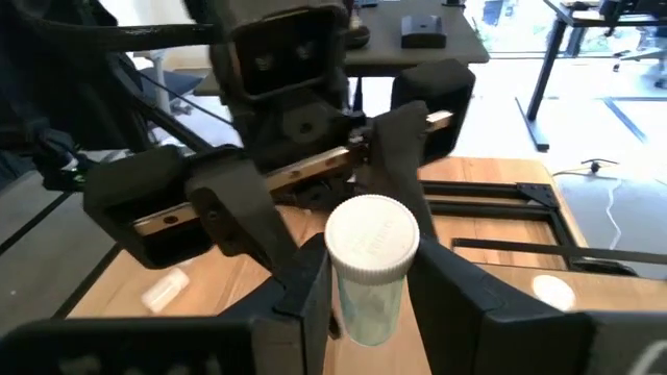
the white cap near (371, 229) grip opening: 2.5 cm
